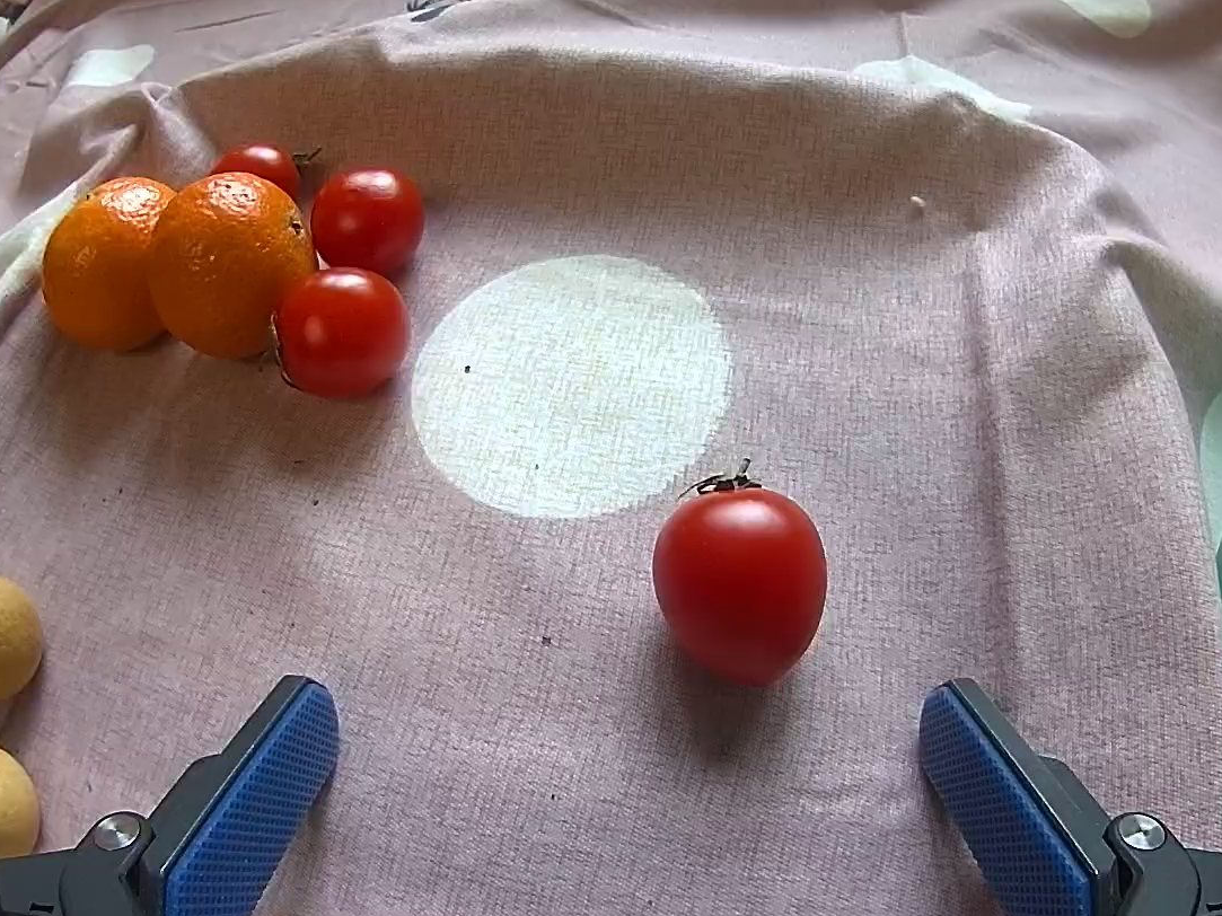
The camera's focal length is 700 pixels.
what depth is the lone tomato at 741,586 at approx. 98 millimetres
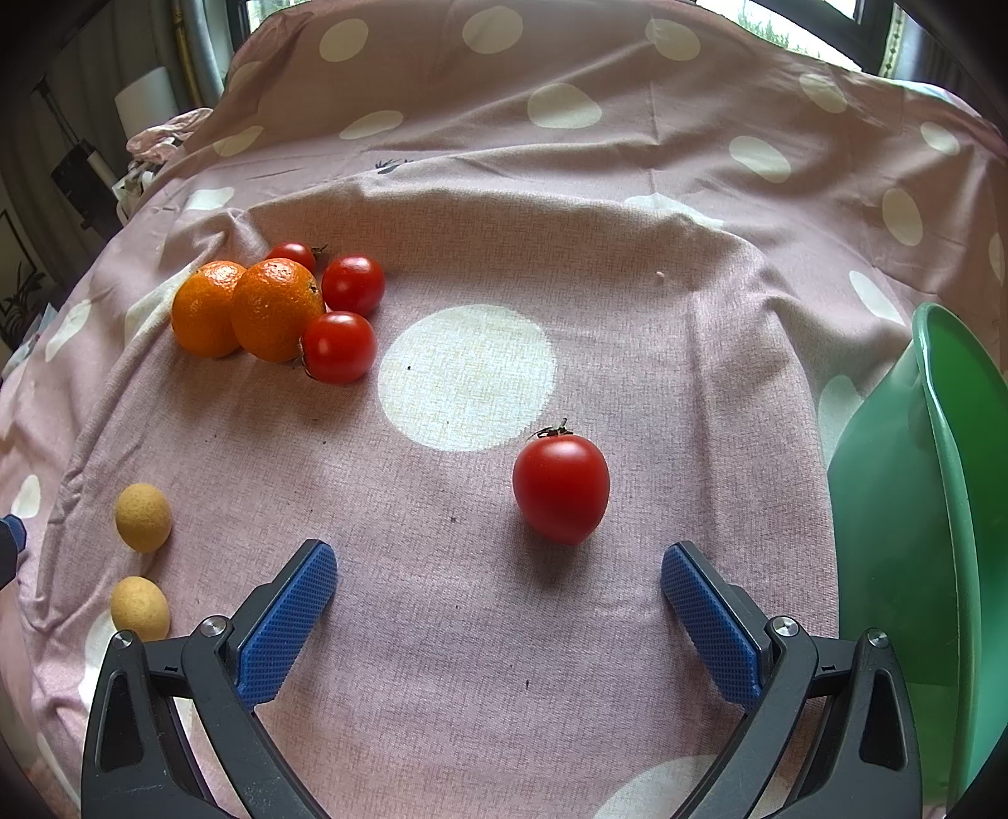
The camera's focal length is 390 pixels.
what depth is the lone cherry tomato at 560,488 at approx. 99 millimetres
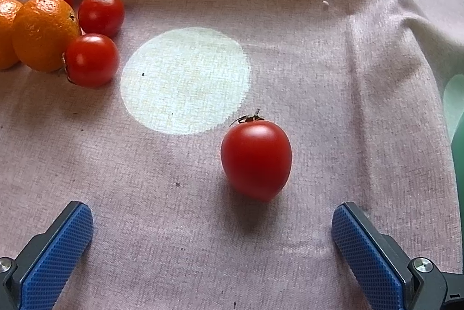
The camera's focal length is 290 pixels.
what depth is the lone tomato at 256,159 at approx. 99 millimetres
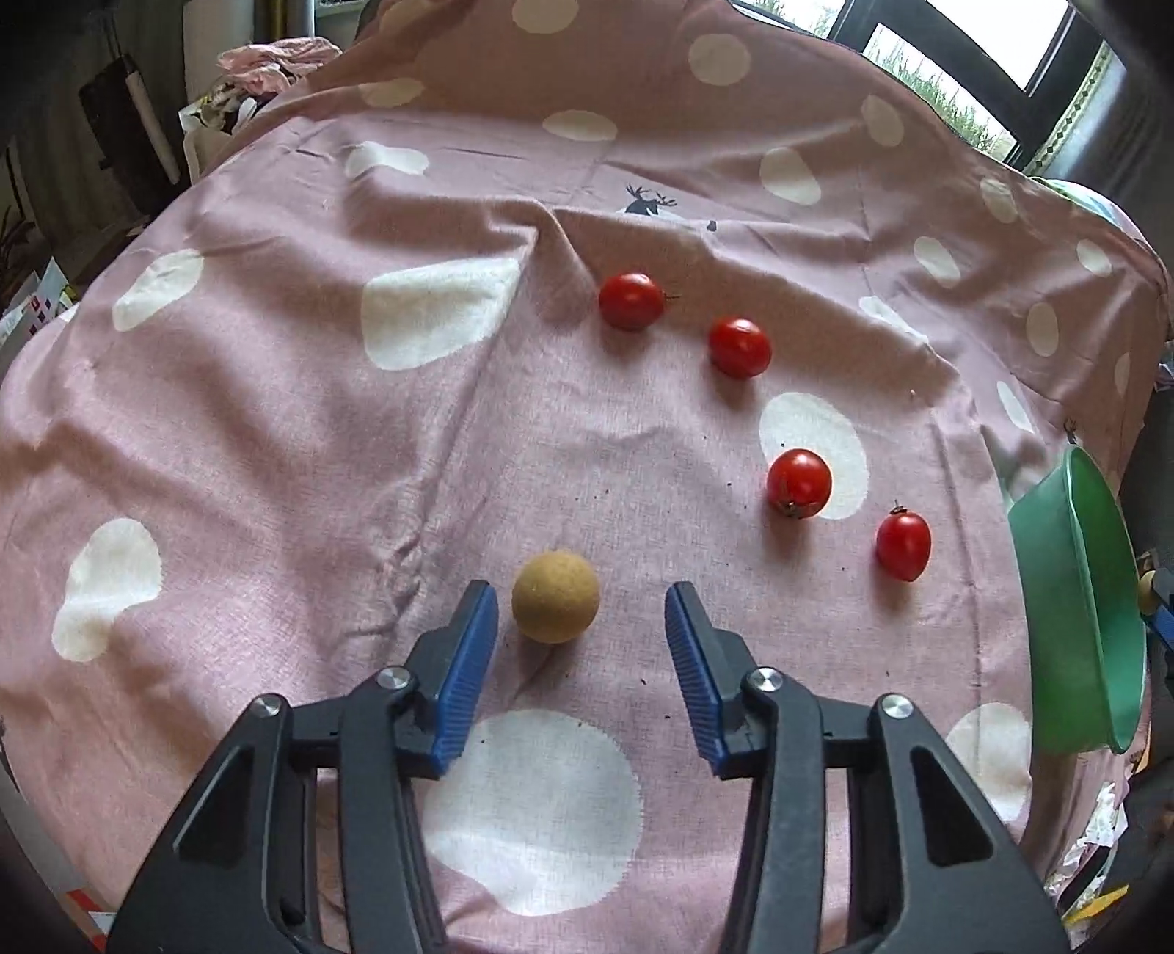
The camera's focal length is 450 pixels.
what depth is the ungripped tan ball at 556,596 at approx. 116 millimetres
